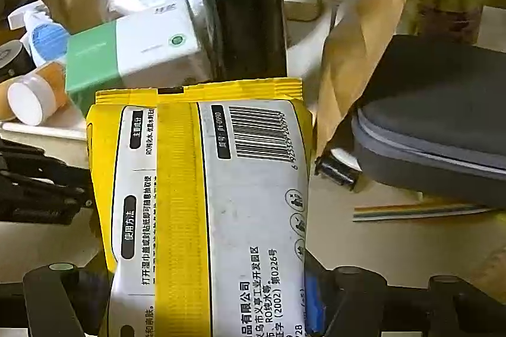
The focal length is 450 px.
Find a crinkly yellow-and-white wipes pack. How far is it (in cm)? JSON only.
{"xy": [205, 206], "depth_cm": 11.3}
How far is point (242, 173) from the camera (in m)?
0.121
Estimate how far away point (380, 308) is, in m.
0.076
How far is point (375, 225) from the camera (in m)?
0.337
